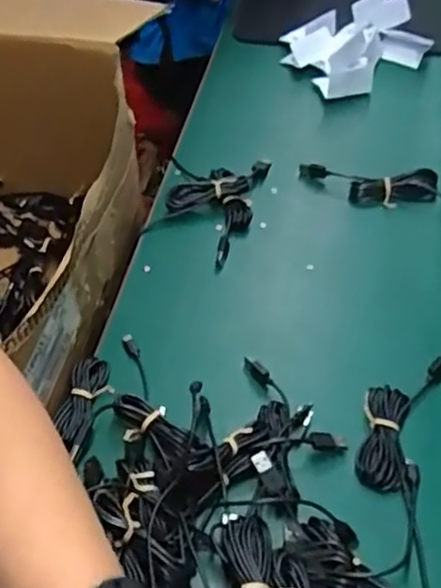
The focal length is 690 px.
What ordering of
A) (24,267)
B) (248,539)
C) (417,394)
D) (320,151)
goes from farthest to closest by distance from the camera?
(320,151) → (24,267) → (417,394) → (248,539)

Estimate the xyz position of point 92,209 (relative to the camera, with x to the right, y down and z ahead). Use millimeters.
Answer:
(-109, -71, 571)

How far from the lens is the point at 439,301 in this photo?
2.166ft

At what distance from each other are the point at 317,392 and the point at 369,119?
43.3 centimetres

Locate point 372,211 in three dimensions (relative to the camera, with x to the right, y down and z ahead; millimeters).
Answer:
(156, -87, 759)

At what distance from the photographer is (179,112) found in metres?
1.318

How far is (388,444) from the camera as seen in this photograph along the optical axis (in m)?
0.573

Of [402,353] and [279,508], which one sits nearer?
[279,508]

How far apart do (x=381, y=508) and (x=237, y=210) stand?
1.089 ft

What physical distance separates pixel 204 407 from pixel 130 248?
8.84 inches

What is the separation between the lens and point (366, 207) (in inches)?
30.01

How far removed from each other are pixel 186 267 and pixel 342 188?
0.197 m

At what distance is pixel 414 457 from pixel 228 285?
0.233 m

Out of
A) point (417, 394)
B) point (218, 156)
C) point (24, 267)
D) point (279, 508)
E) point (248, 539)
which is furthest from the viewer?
point (218, 156)

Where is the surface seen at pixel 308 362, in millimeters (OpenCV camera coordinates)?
(74, 60, 623)

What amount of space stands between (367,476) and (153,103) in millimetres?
963

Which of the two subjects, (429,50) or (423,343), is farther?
(429,50)

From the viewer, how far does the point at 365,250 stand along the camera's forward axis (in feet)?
2.348

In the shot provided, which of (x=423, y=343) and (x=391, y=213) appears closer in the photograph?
(x=423, y=343)

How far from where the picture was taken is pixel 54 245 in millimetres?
770

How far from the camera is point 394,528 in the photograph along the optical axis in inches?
21.28

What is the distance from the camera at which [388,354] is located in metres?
0.624

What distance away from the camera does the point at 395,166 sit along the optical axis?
85.8 cm
